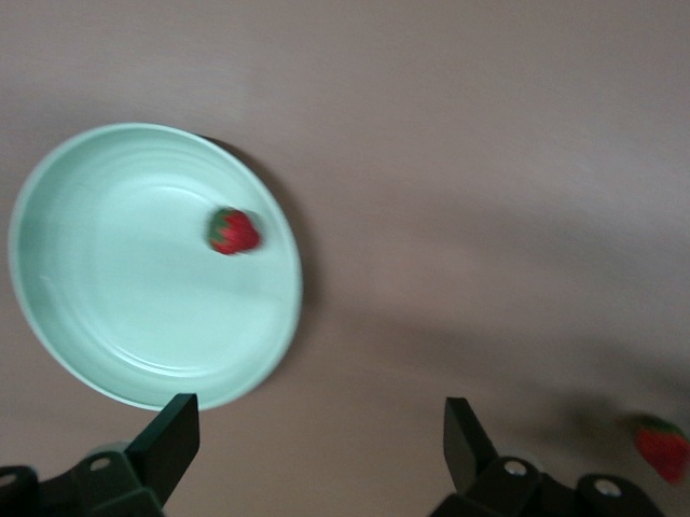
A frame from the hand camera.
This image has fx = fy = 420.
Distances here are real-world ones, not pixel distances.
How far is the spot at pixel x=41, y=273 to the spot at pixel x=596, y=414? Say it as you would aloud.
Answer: forty-one centimetres
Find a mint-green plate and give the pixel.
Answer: x=74, y=323
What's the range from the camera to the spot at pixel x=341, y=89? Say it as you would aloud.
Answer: twenty-seven centimetres
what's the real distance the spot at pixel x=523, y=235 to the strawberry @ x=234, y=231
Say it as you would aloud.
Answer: nineteen centimetres
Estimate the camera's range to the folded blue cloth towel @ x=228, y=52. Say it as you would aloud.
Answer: not in frame
